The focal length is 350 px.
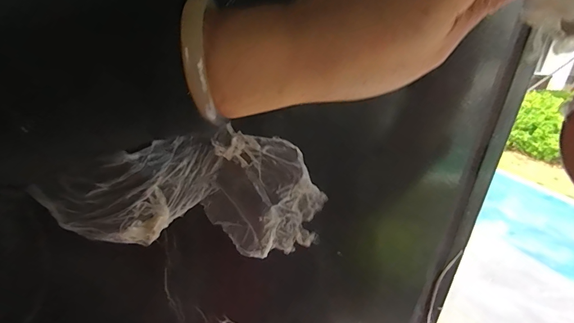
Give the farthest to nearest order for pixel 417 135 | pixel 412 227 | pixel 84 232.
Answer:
pixel 412 227, pixel 417 135, pixel 84 232

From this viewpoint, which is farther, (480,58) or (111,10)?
(111,10)

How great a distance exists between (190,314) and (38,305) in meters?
0.14

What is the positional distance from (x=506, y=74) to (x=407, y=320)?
0.886 ft

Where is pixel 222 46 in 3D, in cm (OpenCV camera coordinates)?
(-3.1, -5.5, 16.6)

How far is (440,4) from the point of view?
0.15 m

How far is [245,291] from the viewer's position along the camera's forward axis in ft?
1.15

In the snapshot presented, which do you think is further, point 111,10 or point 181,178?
point 111,10

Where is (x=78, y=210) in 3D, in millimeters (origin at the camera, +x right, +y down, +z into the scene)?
(-155, 37, 250)

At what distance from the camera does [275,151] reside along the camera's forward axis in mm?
266

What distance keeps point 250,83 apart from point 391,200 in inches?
8.30

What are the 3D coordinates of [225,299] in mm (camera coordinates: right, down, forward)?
(-63, 140, 346)

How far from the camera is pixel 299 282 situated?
355 millimetres

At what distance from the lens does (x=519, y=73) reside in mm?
284

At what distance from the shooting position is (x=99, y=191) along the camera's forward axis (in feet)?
0.82

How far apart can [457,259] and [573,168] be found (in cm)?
17.9

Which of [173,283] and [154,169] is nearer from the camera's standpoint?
[154,169]

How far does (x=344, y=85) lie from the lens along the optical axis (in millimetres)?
173

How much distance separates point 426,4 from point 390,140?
6.75 inches

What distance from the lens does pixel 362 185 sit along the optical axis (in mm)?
323

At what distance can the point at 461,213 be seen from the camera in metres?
0.34

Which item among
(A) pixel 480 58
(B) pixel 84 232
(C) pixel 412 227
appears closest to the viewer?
(B) pixel 84 232

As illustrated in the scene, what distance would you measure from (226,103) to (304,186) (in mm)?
128
